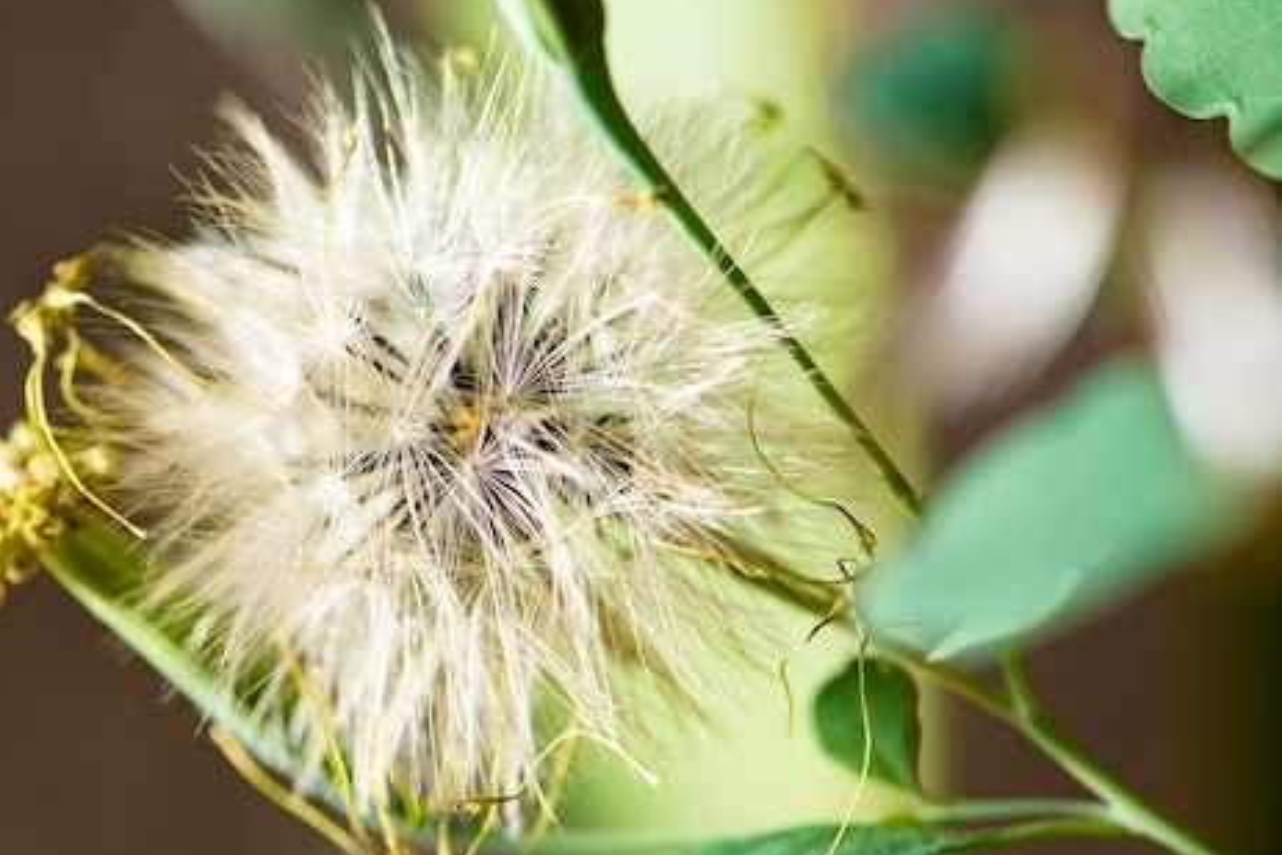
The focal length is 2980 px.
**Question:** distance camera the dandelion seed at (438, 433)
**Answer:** around 0.16m

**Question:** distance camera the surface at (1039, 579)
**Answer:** around 0.13m

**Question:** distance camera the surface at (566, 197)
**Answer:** around 0.15m

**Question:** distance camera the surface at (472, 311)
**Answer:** around 0.15m

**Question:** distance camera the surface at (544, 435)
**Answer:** around 0.15m

